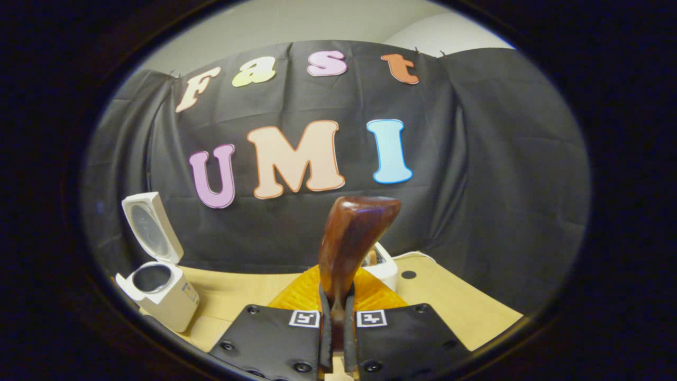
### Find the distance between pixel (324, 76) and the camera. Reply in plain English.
The camera is separated from pixel (324, 76) by 26.6 centimeters.

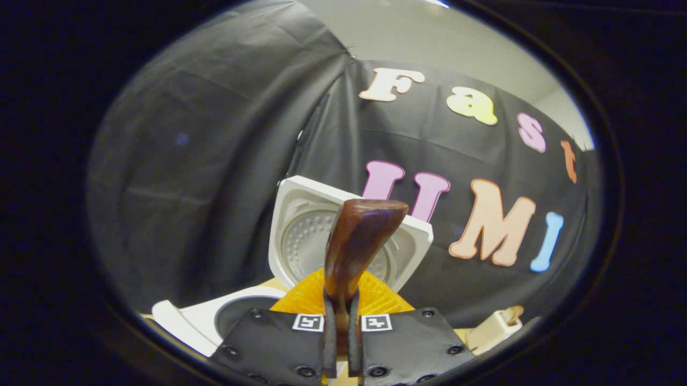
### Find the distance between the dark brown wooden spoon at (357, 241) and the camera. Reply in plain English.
The camera is separated from the dark brown wooden spoon at (357, 241) by 7.2 centimeters.

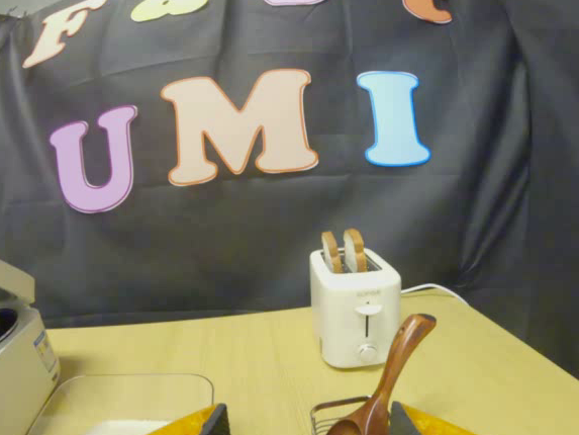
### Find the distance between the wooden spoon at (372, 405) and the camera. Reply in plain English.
The camera is separated from the wooden spoon at (372, 405) by 23.3 centimeters.

